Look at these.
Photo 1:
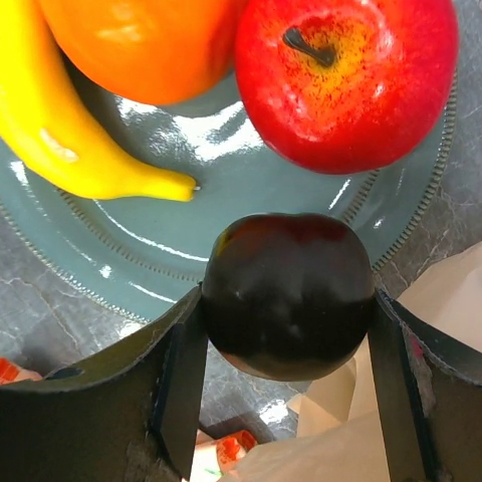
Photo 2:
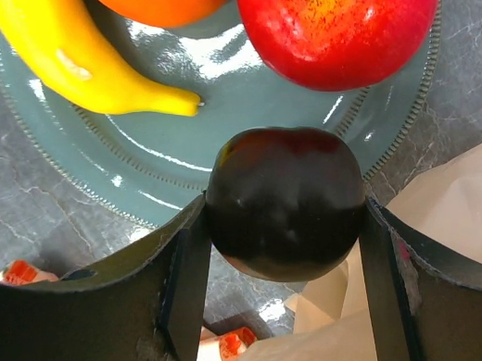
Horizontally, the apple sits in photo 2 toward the right.
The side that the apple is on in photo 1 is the right.
